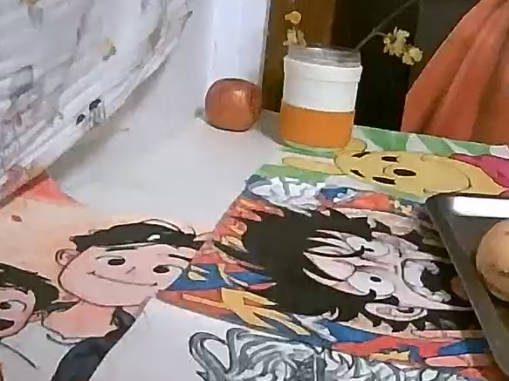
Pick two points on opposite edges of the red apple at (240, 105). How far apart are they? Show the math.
Actual size ≈ 6.3 cm
Edge pixels: (204, 105), (260, 105)
Apparent size = 260 - 204 = 56 px
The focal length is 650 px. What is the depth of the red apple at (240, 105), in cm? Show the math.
Depth = focal length × actual size / apparent size = 650 × 6.3 / 56 = 73.1 cm
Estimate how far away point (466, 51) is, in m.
0.910
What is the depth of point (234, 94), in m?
0.704
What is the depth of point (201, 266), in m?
0.373
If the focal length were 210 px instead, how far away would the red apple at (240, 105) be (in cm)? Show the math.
Depth = focal length × actual size / apparent size = 210 × 6.3 / 56 = 23.6 cm
